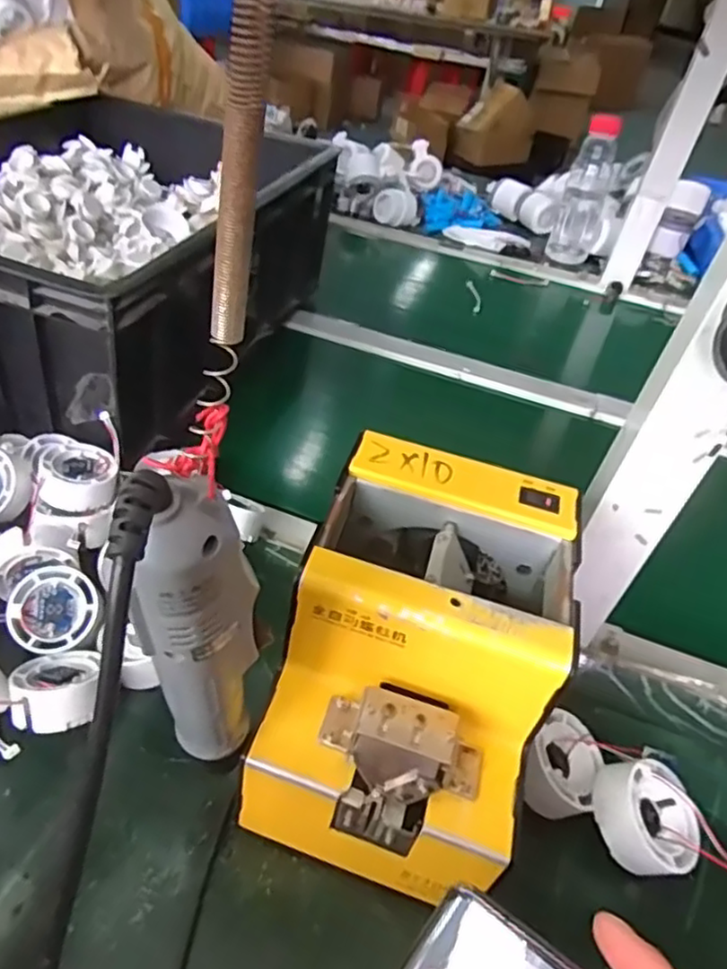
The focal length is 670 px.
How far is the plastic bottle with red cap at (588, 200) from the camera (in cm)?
98.2
